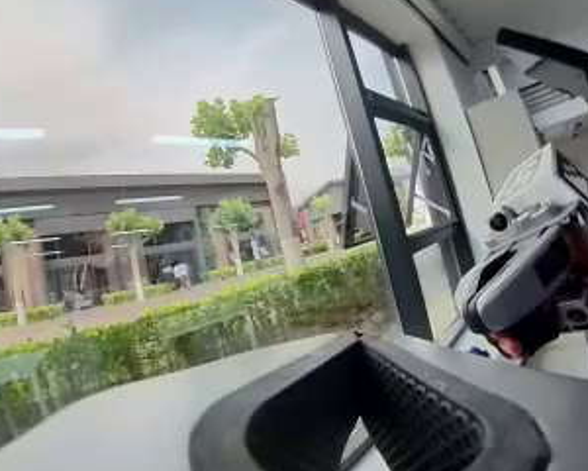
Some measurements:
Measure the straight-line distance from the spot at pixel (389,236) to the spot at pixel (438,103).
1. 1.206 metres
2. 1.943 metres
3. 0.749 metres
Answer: 1.
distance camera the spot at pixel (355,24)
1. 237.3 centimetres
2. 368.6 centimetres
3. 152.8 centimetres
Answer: 3.
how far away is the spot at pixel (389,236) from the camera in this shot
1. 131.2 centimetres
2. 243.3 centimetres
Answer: 1.
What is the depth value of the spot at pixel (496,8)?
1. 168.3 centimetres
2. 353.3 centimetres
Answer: 1.
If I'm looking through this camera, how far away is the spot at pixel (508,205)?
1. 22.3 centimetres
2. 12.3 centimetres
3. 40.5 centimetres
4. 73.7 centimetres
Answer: 1.
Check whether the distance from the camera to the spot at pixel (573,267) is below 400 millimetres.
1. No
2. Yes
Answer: 2.
